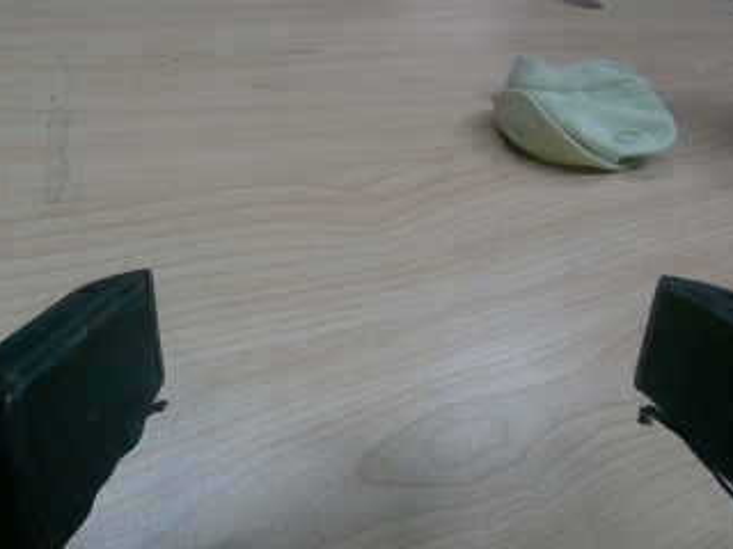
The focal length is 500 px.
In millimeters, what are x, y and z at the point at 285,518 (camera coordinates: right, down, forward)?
(-19, 57, 116)

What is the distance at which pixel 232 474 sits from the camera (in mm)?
122

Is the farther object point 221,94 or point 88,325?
point 221,94

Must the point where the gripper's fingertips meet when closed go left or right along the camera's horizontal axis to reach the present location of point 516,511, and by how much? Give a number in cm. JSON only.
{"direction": "right", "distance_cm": 3.1}

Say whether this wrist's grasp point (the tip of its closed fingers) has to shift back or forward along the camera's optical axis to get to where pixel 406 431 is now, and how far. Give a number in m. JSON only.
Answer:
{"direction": "forward", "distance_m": 0.023}

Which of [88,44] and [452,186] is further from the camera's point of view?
[88,44]

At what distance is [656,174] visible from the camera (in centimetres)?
26.1

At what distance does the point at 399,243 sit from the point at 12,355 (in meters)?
0.15

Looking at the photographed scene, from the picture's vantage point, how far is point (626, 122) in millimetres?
273

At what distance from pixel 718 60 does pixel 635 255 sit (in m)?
0.33

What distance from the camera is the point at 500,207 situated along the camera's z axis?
0.732 feet

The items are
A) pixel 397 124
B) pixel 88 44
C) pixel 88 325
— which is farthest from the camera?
pixel 88 44

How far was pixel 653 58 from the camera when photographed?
1.338 ft

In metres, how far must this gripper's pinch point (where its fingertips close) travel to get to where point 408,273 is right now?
0.07

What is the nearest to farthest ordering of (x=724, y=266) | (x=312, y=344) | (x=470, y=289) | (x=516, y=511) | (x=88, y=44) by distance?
1. (x=516, y=511)
2. (x=312, y=344)
3. (x=470, y=289)
4. (x=724, y=266)
5. (x=88, y=44)

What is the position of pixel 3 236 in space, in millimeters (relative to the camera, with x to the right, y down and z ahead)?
(-131, -14, 175)

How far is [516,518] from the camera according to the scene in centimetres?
12.3

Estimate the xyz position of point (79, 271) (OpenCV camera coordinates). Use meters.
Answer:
(-0.098, -0.001, 0.167)

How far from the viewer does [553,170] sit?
0.830 ft

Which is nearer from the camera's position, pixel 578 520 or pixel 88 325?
pixel 88 325

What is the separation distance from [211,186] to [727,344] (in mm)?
188

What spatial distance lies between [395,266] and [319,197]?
0.167 feet

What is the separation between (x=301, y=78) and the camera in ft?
1.00

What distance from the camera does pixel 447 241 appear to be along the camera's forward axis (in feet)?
0.66

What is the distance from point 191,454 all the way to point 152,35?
0.31m

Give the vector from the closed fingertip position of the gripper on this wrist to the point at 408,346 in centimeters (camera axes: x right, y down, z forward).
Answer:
(0.7, 1.5, 4.5)

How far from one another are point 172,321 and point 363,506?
8.1cm
